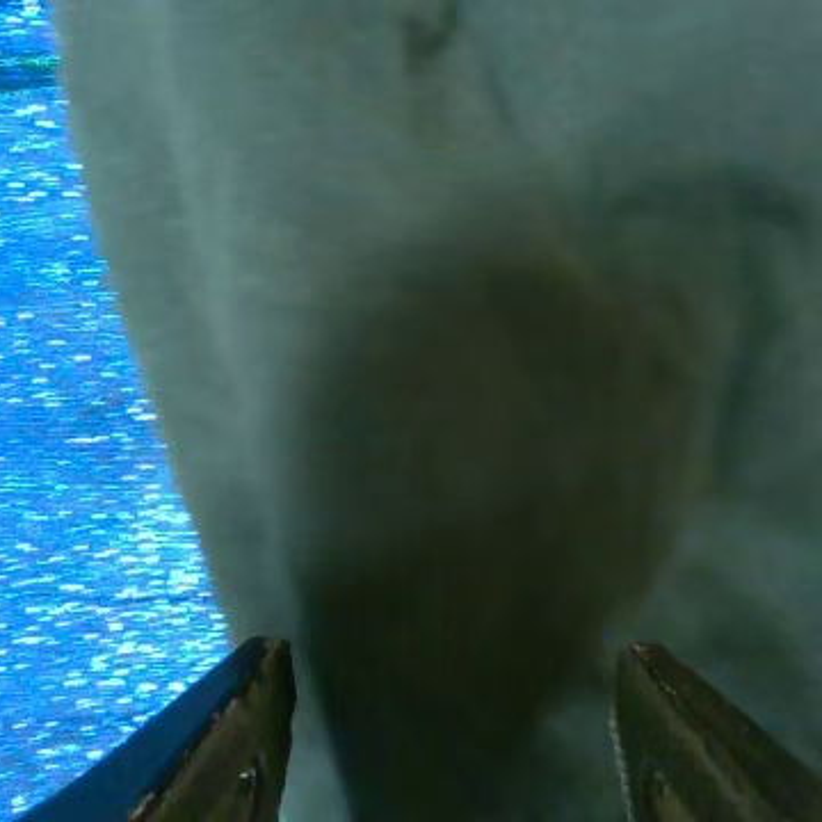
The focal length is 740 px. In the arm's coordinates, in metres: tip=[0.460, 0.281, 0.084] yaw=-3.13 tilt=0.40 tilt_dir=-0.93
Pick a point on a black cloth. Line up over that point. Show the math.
Black cloth: at (503, 343)
Going straight down, the gripper lands at: (489, 606)
Gap right in the image ≈ 0.000 m
Gap up in the image ≈ 0.042 m
Image right, in the arm's axes = (cos(yaw), sin(yaw)) = (cos(-3.13), sin(-3.13)) = (-1.000, -0.012)
Image up, in the arm's axes = (-sin(yaw), cos(yaw)) = (0.012, -1.000)
Move = gap right × image right + gap up × image up = 0.000 × (-1.000, -0.012) + 0.042 × (0.012, -1.000) = (0.001, -0.042) m
New position = tip + move = (0.460, 0.281) + (0.001, -0.042) = (0.461, 0.239) m
Distance to move = √(0.001² + (-0.042)²) = 0.042 m
Lined up before the move (within 0.02 m)? 0.042 ≥ 0.02, so no
